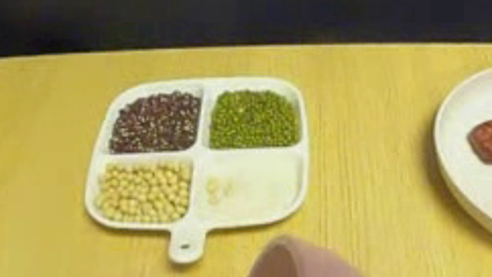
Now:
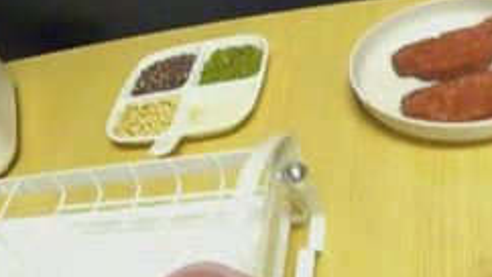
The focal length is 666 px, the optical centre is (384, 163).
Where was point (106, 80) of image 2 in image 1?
[65, 117]
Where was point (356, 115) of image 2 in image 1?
[448, 218]
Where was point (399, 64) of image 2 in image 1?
[483, 147]
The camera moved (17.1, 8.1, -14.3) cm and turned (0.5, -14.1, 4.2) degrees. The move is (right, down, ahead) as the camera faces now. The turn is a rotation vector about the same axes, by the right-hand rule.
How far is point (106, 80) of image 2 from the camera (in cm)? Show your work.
Match in image 1: (65, 117)
Lens distortion: too large to triangulate
Depth by eye ≈ 68.1 cm
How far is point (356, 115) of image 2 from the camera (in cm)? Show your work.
Match in image 1: (448, 218)
Lens distortion: too large to triangulate
Depth by eye ≈ 57.1 cm
